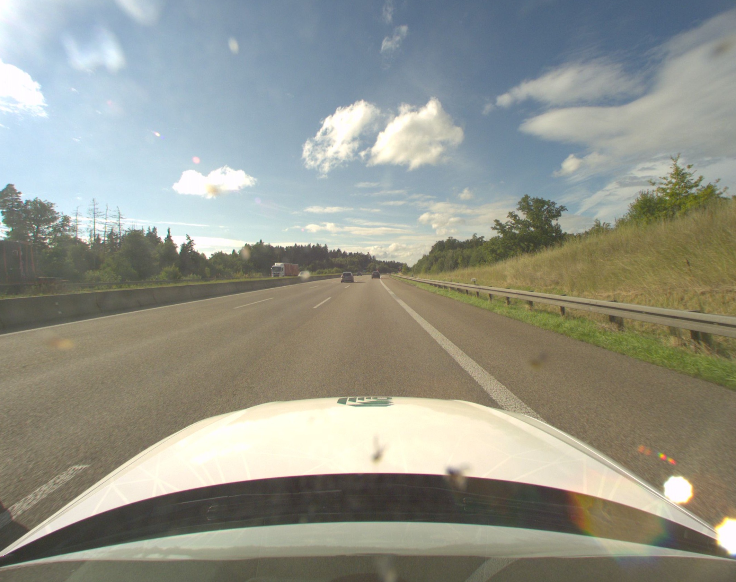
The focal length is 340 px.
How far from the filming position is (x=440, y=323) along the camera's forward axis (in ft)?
31.9

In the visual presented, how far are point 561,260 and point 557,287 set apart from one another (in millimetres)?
2797

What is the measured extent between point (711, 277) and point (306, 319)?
10906 millimetres

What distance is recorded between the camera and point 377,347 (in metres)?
6.77

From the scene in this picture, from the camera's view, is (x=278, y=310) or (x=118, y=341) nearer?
(x=118, y=341)

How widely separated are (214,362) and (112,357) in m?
2.08

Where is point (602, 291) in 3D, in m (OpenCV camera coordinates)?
(8.57, -0.01, 12.56)

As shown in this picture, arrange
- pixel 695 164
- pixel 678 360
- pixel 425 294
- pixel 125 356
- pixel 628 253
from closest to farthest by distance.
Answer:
pixel 678 360
pixel 125 356
pixel 628 253
pixel 695 164
pixel 425 294

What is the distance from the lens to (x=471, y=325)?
937cm

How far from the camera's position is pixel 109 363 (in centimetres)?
569

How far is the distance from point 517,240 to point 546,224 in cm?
690

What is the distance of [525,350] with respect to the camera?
642cm

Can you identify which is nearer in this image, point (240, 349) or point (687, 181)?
point (240, 349)

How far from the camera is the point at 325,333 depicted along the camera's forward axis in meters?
8.31

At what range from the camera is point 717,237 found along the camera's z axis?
8.77 m

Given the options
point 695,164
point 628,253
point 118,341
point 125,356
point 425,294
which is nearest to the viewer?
point 125,356

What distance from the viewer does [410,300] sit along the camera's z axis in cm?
1747

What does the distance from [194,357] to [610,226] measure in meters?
17.9

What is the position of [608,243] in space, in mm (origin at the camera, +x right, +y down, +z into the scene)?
(11010, -2187, 15597)

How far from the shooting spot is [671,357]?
17.7 feet

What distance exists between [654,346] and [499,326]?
359 centimetres

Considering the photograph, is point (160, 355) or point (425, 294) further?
point (425, 294)

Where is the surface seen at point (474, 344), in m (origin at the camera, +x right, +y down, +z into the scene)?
(2.15, 1.04, 6.96)
